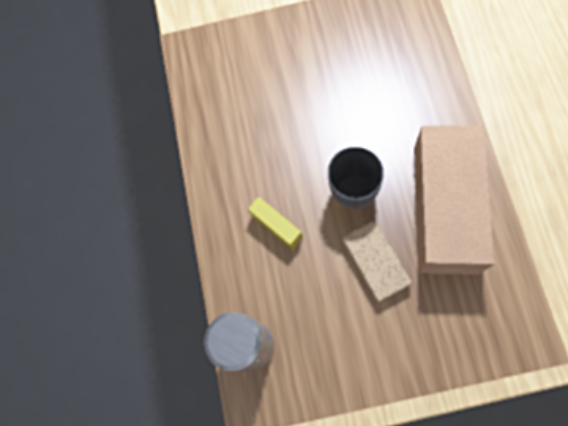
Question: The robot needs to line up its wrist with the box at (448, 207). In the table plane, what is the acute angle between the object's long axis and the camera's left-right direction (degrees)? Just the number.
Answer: 88

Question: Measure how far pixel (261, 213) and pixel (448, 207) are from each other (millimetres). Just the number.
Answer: 209

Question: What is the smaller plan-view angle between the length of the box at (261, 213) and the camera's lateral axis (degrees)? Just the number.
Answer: 41

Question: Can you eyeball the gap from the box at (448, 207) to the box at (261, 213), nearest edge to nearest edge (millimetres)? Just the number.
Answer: 133

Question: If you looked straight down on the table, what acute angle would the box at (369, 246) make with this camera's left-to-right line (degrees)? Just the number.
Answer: 62

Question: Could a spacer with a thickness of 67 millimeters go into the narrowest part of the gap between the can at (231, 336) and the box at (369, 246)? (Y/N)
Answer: Y

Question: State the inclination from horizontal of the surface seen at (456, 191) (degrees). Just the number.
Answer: 0

